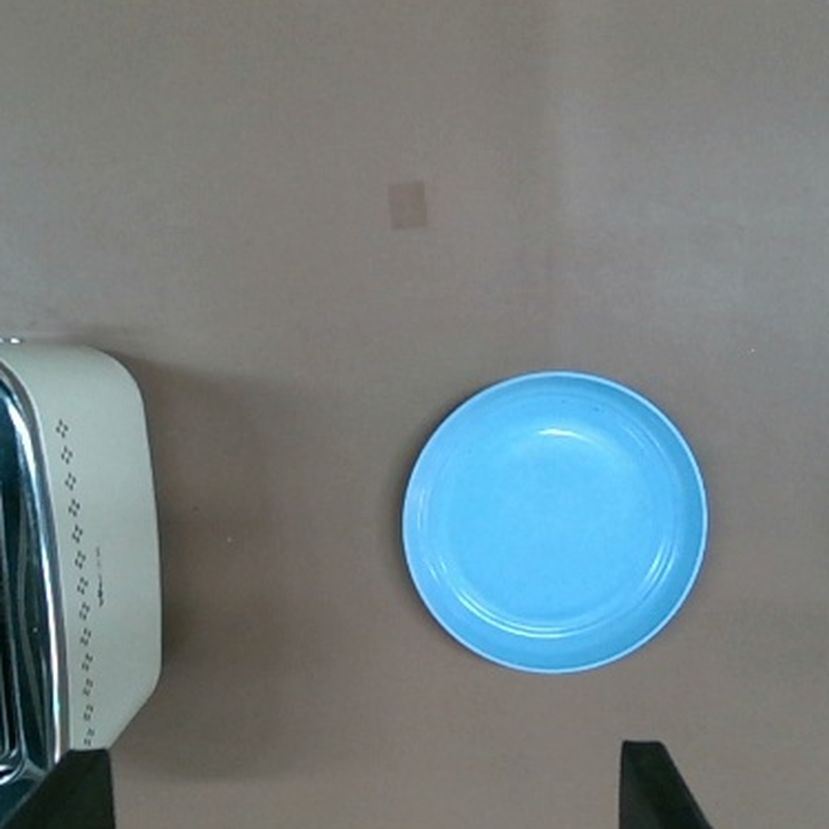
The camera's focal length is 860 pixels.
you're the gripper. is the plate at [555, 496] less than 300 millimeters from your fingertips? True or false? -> False
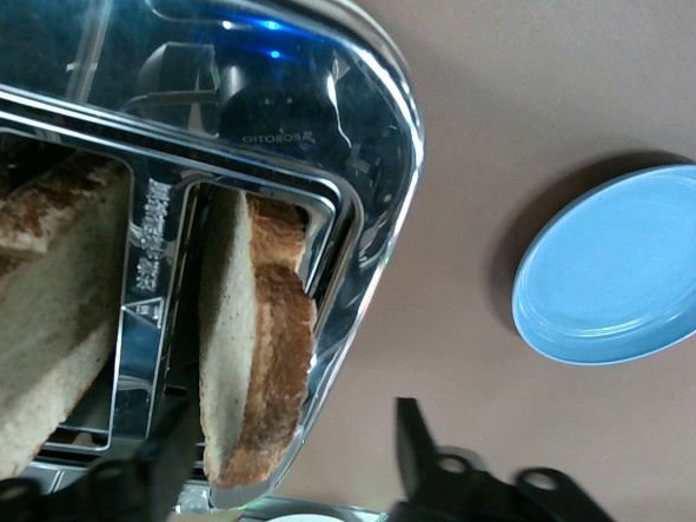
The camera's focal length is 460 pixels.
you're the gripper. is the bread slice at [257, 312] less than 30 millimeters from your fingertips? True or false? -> False
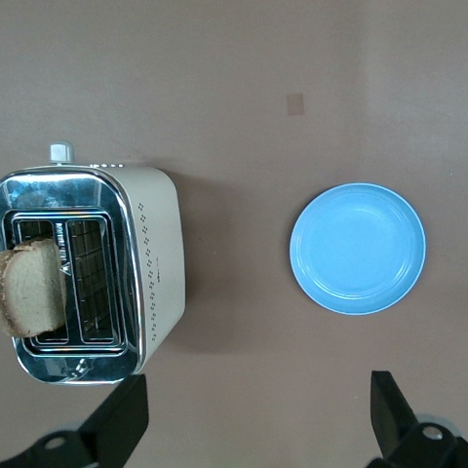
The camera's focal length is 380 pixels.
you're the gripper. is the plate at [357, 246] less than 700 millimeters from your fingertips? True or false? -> True
